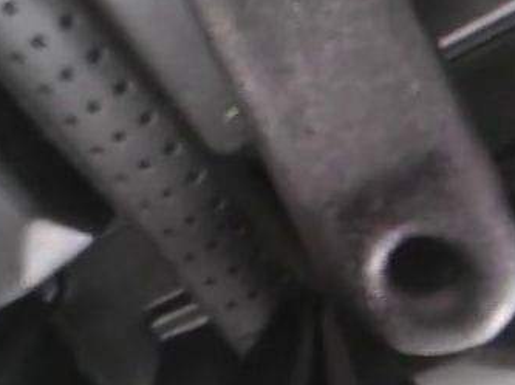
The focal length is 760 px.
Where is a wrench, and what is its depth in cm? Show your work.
Pixel: (401, 190)
Endpoints: (244, 107), (419, 25)
Apparent size = √((419 − 244)² + (107 − 25)²) = 193 px
Real size ≈ 2.3 cm
Distance = focal length × real size / apparent size = 760 × 2.3 / 193 = 9.1 cm
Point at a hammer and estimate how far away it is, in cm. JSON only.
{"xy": [98, 129], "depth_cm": 11.2}
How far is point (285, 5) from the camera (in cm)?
8.4
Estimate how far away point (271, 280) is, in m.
0.127
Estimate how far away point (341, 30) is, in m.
0.085
